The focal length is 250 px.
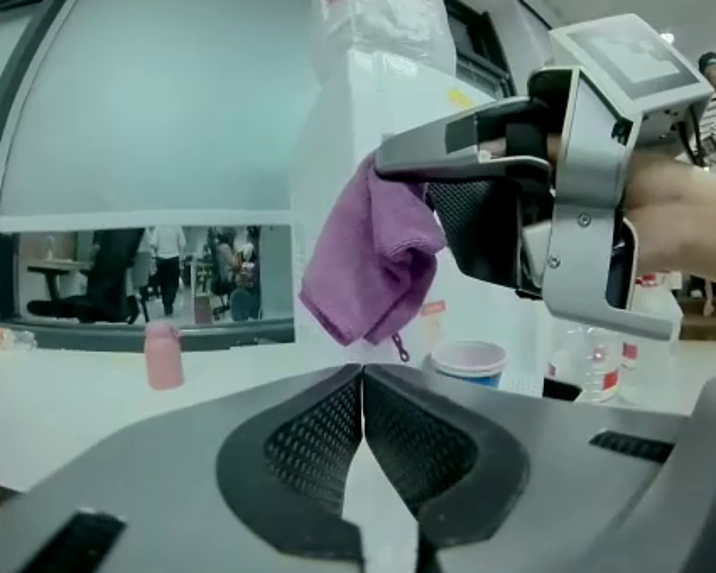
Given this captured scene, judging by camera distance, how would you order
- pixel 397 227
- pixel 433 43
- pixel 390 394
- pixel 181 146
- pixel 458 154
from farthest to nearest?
pixel 181 146
pixel 433 43
pixel 397 227
pixel 458 154
pixel 390 394

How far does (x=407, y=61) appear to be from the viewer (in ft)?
0.657

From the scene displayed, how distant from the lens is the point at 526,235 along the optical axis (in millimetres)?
102

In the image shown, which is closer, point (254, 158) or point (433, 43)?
point (433, 43)

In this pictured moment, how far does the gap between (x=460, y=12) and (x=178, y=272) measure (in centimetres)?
247.4

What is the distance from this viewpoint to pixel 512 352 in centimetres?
33.2

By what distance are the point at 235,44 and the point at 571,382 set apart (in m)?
1.677

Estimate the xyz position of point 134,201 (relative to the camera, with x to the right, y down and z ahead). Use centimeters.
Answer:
(-70.5, -23.7, 61.4)

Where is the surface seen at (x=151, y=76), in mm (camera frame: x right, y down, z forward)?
(-739, -699, 552)

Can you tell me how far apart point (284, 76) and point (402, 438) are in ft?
3.705

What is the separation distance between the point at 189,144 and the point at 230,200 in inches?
9.51

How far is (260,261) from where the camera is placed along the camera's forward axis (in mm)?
845

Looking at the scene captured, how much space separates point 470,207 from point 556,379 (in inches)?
34.43

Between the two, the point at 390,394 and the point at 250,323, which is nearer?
the point at 390,394

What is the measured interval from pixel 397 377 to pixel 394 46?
0.382m

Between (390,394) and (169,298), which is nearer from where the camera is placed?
(390,394)

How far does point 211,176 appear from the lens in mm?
711

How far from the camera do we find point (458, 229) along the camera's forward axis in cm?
15.1

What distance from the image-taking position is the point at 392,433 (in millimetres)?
92

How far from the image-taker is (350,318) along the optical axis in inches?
6.43

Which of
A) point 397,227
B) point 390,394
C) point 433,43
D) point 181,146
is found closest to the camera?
point 390,394

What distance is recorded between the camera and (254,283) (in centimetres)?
84.6

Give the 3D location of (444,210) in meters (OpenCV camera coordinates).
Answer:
(0.056, -0.047, 0.151)
